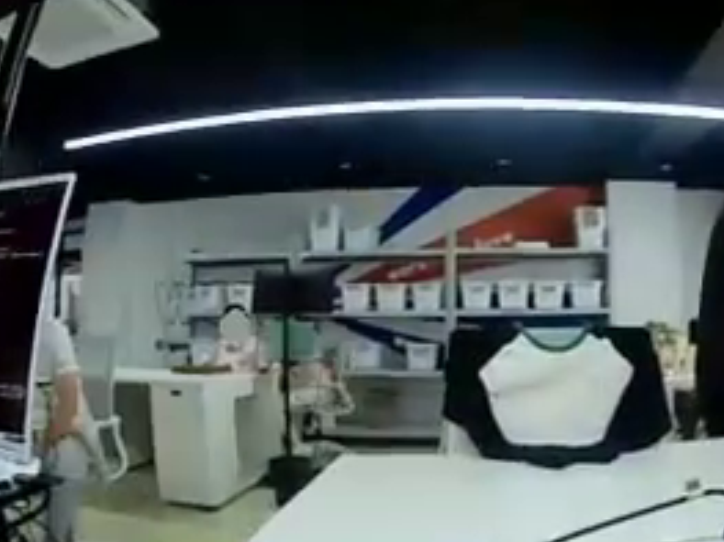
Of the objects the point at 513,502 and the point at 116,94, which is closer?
the point at 513,502

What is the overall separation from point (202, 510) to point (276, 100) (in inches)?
113.97

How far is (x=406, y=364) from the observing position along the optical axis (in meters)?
5.193

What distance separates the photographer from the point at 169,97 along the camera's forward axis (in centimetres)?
427.8

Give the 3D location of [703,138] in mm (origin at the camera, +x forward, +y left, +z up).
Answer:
(4302, -2873, 1218)

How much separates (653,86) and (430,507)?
3813mm

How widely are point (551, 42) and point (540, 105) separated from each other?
46.9 cm

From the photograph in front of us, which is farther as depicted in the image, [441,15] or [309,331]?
[309,331]

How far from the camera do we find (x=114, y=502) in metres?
3.176

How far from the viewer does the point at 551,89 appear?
12.788 feet

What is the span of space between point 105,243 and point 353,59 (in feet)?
12.740

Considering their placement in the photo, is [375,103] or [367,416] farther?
[367,416]

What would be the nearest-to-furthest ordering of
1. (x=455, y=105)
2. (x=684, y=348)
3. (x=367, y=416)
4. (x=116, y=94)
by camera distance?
(x=684, y=348) → (x=455, y=105) → (x=116, y=94) → (x=367, y=416)

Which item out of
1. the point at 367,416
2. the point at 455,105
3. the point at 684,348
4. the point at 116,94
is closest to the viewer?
the point at 684,348

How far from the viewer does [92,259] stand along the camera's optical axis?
6155 mm

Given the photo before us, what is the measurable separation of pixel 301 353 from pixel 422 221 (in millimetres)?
2052

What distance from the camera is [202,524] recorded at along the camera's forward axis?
2.869 metres

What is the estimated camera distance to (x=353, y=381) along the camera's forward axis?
531.4 cm

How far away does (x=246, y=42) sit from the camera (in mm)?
3525

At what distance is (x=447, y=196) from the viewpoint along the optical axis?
542.5cm

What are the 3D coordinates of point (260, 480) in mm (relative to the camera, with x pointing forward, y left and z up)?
(3730, 768, -1352)

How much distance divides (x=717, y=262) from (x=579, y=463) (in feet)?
3.248

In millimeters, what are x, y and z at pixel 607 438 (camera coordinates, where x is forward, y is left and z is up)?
(1036, -472, -336)
